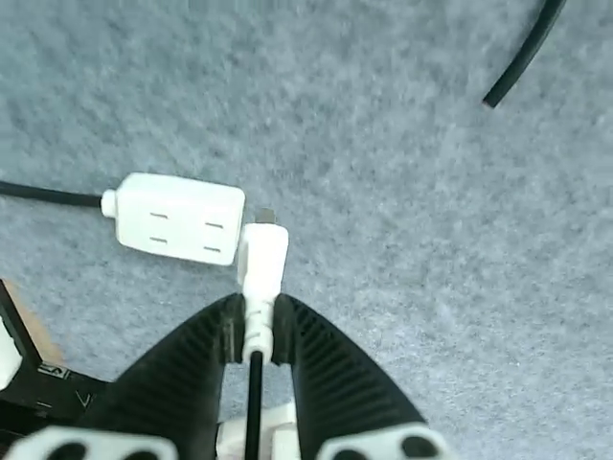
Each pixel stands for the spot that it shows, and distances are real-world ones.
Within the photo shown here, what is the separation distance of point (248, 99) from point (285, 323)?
97 millimetres

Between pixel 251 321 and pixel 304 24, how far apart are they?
0.356ft

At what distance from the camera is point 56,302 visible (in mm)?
226

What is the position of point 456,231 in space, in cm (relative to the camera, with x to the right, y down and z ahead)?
(7.2, 0.2, 20.2)

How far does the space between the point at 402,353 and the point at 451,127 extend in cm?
13.0

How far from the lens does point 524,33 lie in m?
0.158

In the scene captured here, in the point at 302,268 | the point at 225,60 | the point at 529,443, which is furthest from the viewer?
the point at 529,443

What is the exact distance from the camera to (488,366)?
24.9 centimetres

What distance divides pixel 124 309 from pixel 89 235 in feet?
0.154

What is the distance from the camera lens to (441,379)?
0.256 meters

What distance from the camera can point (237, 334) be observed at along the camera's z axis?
11.6 centimetres

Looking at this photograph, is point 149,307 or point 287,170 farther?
point 149,307

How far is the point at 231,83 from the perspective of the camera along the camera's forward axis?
172mm

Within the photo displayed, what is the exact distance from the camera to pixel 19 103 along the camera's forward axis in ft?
0.585

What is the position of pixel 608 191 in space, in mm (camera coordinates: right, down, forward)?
(135, -15, 190)

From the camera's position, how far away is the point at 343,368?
9.8 cm

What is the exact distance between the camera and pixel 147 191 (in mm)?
177

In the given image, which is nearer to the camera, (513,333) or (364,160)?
(364,160)

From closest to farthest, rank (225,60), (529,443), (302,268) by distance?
1. (225,60)
2. (302,268)
3. (529,443)

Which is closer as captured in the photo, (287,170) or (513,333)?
(287,170)

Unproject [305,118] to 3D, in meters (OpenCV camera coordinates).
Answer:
(0.002, -0.044, 0.176)

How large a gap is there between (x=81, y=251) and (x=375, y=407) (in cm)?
17.5

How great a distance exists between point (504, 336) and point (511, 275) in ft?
0.139
